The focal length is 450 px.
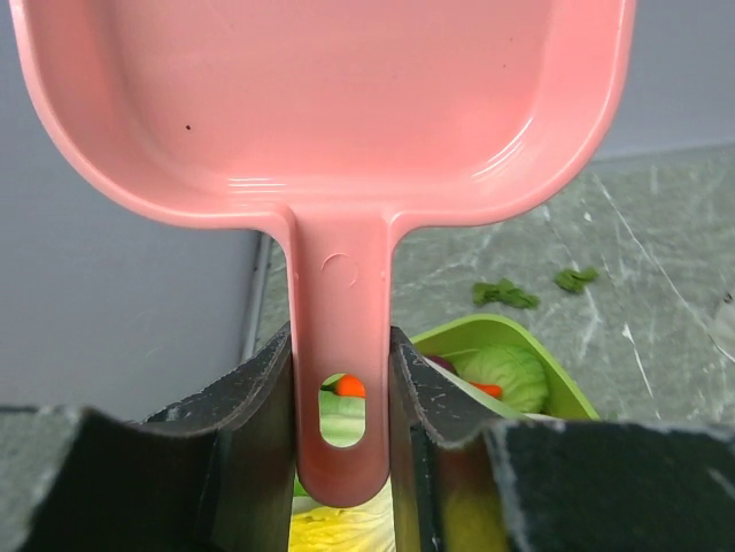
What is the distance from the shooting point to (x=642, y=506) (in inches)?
1.22

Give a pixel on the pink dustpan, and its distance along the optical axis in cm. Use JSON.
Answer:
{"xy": [322, 104], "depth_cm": 12.9}

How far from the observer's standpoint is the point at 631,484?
32mm

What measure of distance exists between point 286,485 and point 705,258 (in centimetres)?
70.8

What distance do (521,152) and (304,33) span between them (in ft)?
0.228

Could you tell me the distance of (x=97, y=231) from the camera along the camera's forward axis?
416 millimetres

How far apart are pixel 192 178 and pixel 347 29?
61 millimetres

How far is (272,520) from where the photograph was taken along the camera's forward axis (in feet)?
0.288

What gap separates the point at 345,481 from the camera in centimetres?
12.9

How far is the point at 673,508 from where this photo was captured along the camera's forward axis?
0.031 metres

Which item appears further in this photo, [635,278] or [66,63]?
[635,278]

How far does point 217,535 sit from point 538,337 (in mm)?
587

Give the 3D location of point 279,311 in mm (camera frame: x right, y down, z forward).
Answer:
(-132, 49, 689)

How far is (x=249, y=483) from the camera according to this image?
69 mm

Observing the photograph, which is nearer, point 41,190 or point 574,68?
point 574,68

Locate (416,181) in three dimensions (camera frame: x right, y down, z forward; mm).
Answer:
(15, -29, 133)

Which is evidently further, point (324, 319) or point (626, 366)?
point (626, 366)

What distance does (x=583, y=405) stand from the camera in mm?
461
